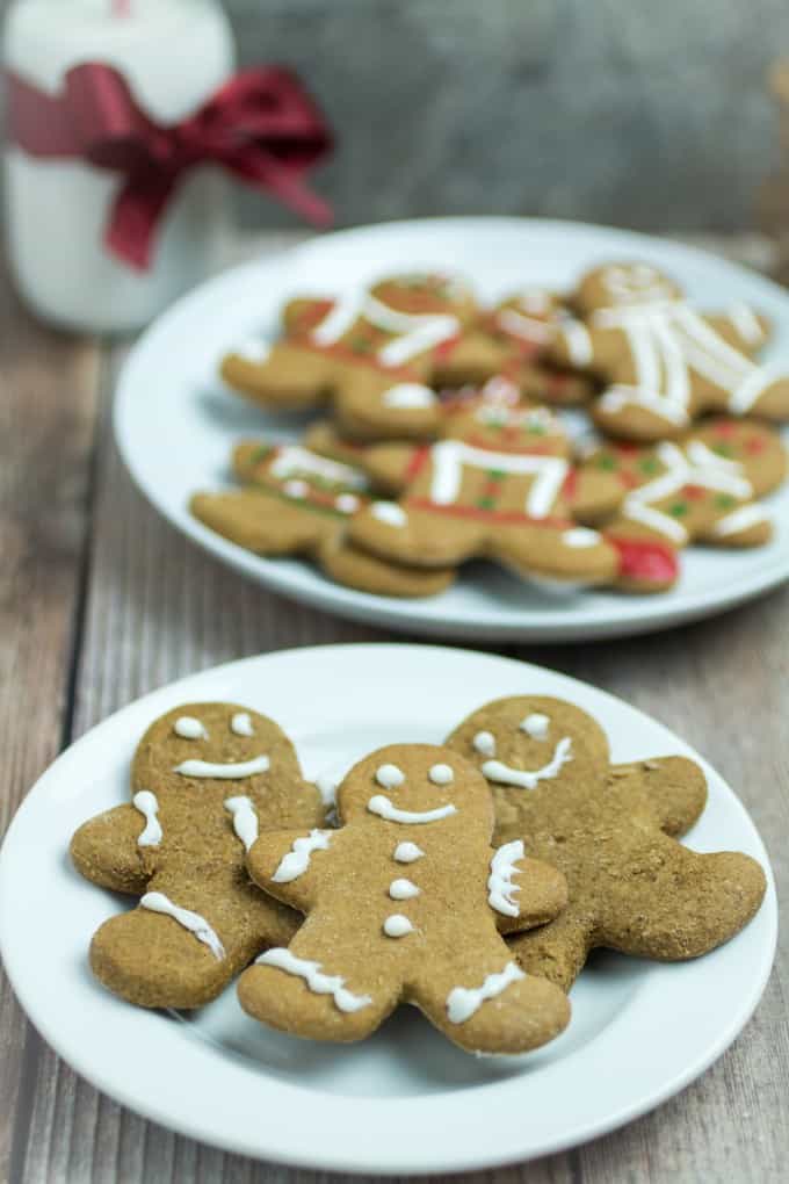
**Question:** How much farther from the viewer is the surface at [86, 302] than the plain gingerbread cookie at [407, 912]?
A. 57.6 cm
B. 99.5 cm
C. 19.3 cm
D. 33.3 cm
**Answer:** D.

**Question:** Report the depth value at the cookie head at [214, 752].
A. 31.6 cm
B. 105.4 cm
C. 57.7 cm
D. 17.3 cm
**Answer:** C.

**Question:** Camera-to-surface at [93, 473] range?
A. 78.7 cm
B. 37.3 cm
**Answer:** A.

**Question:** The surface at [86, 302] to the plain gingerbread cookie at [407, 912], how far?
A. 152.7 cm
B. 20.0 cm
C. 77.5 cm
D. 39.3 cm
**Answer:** D.

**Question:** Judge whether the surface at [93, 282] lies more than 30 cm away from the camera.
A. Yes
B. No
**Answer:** A.

